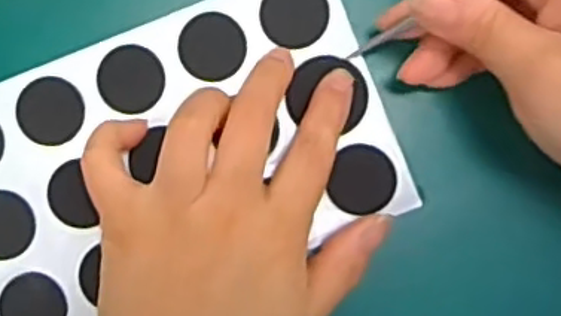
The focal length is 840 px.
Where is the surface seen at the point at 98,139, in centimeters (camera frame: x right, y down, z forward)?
(-7.3, -0.8, 33.0)

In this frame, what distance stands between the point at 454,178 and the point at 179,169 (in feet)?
0.416

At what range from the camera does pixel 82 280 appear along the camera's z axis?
346 mm

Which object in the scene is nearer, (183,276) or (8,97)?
(183,276)

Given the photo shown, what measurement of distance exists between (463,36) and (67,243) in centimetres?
17.8

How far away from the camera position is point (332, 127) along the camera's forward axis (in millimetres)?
342

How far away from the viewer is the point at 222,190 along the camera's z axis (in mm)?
321

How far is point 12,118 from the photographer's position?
0.348 m

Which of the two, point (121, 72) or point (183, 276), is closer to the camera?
point (183, 276)

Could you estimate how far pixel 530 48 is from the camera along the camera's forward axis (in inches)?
12.10

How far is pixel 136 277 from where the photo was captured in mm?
318

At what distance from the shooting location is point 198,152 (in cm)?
32.0

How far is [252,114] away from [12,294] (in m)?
0.129

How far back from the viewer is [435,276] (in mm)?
380

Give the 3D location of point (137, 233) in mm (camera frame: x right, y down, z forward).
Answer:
(-56, 29, 322)

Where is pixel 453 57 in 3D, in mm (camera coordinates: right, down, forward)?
(67, -40, 348)

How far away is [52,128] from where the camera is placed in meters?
0.351

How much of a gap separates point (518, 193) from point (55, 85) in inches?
8.02

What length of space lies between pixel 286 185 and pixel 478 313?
110 mm

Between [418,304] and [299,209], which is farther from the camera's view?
[418,304]
